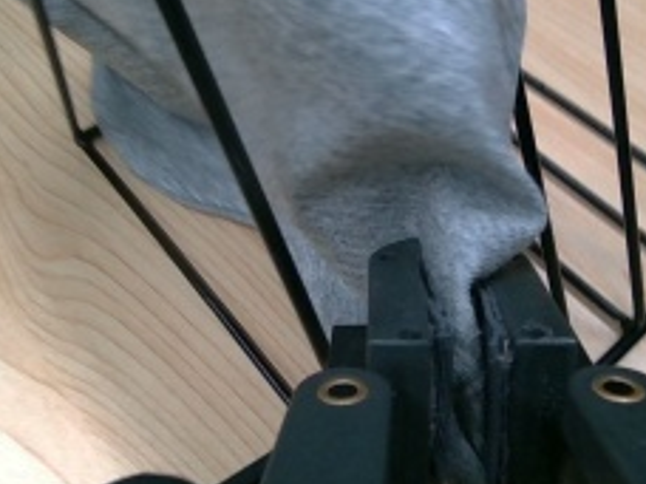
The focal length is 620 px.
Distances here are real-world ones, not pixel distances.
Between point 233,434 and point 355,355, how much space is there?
0.102m

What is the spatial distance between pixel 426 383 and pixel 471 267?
0.023 metres

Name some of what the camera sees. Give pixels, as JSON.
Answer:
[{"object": "cloth", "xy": [361, 66]}]

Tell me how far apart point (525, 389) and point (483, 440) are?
0.047ft

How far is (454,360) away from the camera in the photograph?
8.7cm

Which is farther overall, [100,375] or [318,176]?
[100,375]

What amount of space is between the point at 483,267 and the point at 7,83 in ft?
0.809

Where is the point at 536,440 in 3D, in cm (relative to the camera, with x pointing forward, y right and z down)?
(7.4, 2.7, 2.5)

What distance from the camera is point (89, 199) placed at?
23.1 centimetres

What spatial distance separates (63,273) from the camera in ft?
0.700

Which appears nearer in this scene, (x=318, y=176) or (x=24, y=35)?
(x=318, y=176)

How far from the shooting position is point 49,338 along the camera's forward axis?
200mm

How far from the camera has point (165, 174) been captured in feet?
0.759

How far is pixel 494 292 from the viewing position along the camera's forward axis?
0.087 metres

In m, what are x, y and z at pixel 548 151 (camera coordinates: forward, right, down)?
(0.229, 0.087, -0.035)

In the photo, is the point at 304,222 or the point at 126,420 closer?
the point at 304,222

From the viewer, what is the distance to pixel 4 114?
260 millimetres

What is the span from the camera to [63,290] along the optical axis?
0.688 feet
